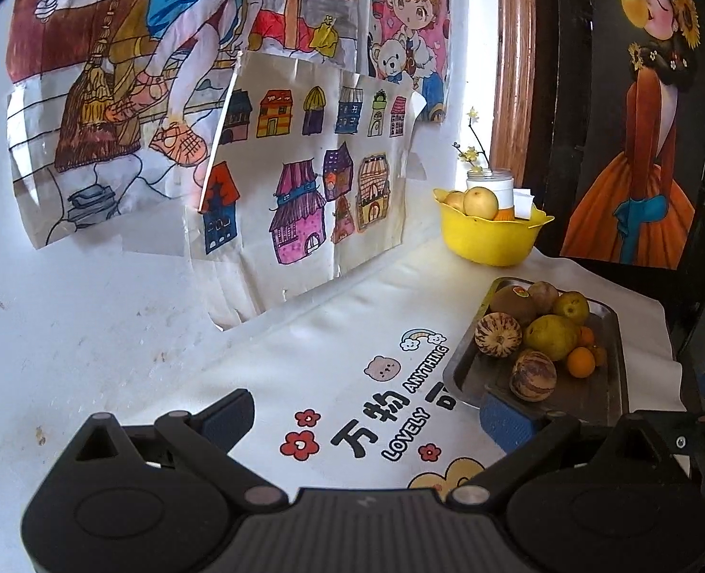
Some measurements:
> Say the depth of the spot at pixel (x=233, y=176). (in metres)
0.300
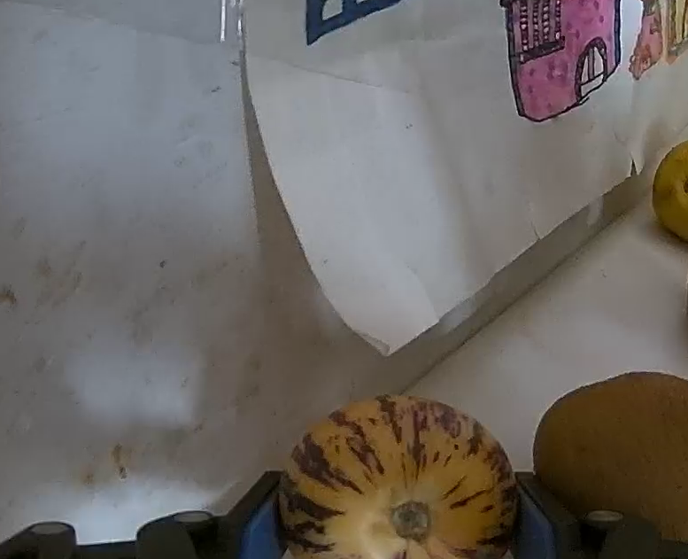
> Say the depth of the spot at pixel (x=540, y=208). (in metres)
0.218
